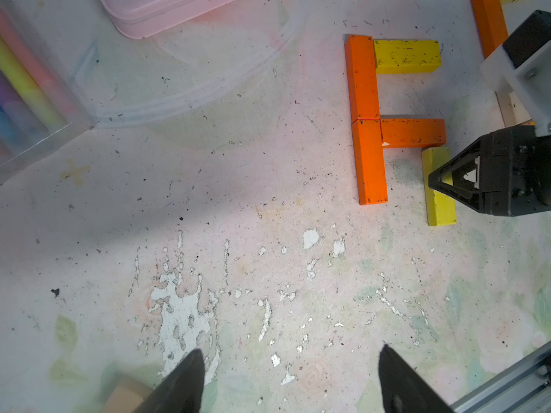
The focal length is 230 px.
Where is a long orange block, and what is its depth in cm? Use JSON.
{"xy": [403, 132], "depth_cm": 26.9}
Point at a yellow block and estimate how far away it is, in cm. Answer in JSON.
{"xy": [403, 56], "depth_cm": 27.0}
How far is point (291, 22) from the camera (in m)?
0.254
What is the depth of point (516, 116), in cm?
30.9
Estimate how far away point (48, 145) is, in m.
0.198
